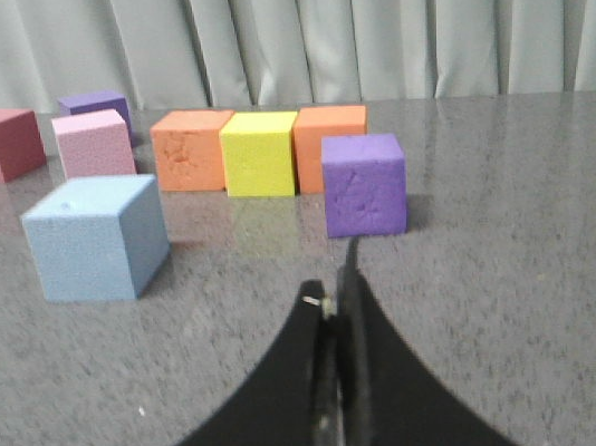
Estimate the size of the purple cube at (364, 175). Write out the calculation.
Physical size ≈ 7.7 cm
Edge pixels: (362, 135), (367, 234)
Size in pixels = √((367 − 362)² + (234 − 135)²) = 99 px
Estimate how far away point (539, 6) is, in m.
0.71
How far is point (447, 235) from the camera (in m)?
0.40
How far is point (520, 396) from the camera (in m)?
0.25
